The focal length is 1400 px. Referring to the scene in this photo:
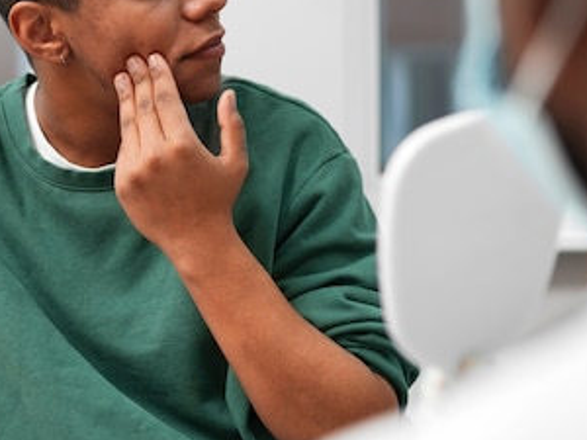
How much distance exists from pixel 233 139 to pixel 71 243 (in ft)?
0.71

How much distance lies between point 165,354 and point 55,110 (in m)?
0.32

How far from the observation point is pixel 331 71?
2056mm

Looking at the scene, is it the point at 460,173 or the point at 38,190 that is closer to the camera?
the point at 460,173

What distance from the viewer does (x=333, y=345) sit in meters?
1.39

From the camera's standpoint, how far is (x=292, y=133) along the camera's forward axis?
5.05 ft

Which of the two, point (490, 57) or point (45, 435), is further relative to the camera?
point (45, 435)

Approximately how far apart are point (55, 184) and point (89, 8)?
0.20 meters

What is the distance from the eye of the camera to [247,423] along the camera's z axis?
1.45 meters

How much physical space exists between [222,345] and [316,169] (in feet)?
0.79

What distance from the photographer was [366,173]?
2.16m

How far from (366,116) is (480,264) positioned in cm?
133

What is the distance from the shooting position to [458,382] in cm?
85

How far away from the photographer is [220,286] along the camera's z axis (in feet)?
4.57

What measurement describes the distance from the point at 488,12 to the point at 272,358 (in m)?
0.87

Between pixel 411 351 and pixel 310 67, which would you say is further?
pixel 310 67

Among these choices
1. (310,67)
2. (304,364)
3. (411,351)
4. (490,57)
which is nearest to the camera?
(490,57)

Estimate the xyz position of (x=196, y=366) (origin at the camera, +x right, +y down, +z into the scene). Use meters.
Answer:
(-0.10, 0.15, 1.47)

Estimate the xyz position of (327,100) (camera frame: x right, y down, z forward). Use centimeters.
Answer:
(5, -18, 206)

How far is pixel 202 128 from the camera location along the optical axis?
62.2 inches

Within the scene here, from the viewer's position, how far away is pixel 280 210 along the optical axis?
59.9 inches

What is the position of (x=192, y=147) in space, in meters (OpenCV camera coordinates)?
(-0.10, -0.07, 1.44)

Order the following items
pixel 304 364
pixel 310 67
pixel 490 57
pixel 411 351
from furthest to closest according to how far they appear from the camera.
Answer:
pixel 310 67 > pixel 304 364 > pixel 411 351 > pixel 490 57
